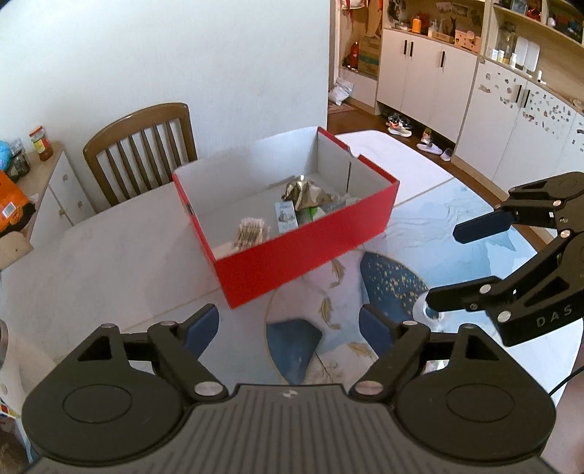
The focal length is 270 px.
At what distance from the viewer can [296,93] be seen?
1.213m

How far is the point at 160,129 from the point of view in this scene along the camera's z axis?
972 mm

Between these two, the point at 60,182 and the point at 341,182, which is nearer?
the point at 341,182

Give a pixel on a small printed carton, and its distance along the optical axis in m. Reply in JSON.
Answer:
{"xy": [285, 217], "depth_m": 0.426}

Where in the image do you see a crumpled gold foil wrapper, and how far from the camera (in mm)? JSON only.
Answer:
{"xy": [305, 193], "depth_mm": 445}

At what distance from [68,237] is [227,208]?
379 millimetres

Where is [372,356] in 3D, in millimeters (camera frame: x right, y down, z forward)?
(104, 141, 310)

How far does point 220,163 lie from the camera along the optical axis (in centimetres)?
43.3

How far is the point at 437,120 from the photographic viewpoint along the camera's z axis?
1.922 meters

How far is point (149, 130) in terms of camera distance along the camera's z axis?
95.3cm

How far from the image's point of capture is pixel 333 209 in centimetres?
41.4

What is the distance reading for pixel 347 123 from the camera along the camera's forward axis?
2.430 meters

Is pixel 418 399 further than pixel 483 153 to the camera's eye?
No

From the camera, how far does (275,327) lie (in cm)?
34.1

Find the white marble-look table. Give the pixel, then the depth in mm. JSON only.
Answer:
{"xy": [110, 263], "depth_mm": 414}

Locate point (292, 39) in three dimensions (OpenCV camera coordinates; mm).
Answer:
(19, -926, 992)

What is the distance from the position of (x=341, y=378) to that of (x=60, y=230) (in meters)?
0.870

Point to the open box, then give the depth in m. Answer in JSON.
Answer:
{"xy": [307, 252], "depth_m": 0.353}

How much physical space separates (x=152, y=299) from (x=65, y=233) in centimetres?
34.0

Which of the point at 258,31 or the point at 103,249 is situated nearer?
the point at 103,249

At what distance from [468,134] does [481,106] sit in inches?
10.93
